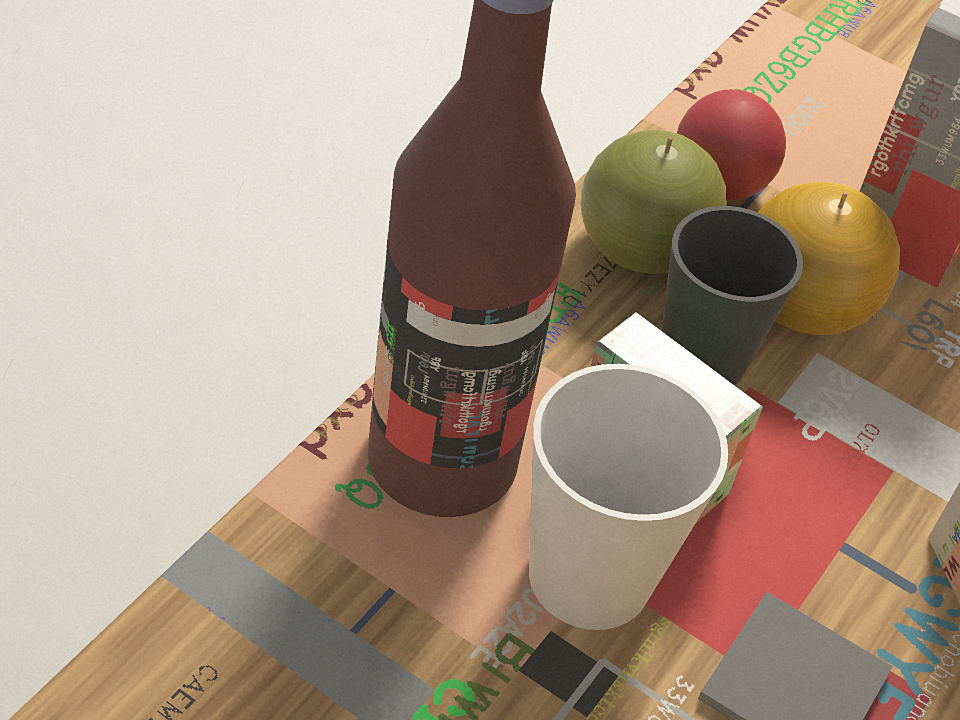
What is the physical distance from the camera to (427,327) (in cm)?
67.6

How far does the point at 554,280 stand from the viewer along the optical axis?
67.7 cm

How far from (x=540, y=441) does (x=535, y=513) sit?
0.045 meters

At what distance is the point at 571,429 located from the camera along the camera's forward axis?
722mm

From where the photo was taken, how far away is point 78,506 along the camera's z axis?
1487 millimetres

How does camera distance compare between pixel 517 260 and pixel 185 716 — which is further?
pixel 185 716

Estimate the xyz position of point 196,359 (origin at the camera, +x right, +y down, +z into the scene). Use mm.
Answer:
(-288, -1, 1618)

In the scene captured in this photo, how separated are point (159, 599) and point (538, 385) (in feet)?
0.750

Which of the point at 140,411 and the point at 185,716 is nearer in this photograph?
the point at 185,716

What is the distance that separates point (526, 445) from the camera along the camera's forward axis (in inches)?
31.82

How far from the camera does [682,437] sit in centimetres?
71.4

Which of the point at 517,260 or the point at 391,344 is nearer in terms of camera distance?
the point at 517,260

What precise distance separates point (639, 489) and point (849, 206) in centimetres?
20.5

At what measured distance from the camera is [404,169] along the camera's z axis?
64.6 cm

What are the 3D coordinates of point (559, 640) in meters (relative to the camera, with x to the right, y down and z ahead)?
(0.037, 0.130, 0.736)

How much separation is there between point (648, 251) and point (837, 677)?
0.250 metres

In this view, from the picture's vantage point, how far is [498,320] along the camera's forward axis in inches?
26.28
